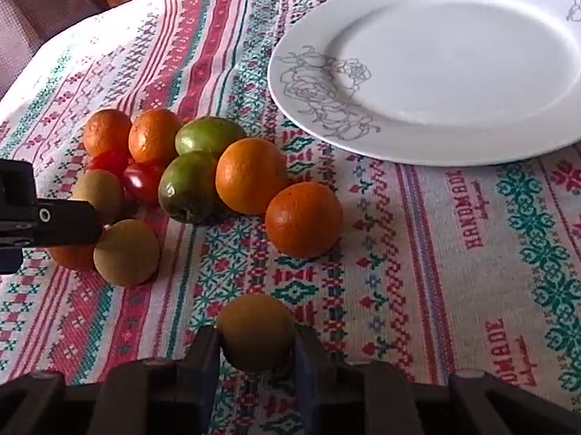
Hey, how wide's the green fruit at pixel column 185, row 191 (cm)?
I'd estimate 2.6cm.
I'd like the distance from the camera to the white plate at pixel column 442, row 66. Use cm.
Looks like 25.5cm.
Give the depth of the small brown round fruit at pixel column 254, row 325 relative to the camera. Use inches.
About 5.2in.
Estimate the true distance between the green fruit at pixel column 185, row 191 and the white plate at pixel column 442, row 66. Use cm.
Straight line: 15.2cm.
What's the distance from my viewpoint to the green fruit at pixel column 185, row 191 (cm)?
About 22.3cm from the camera.
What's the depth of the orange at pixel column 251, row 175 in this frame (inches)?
8.3in, roughly.
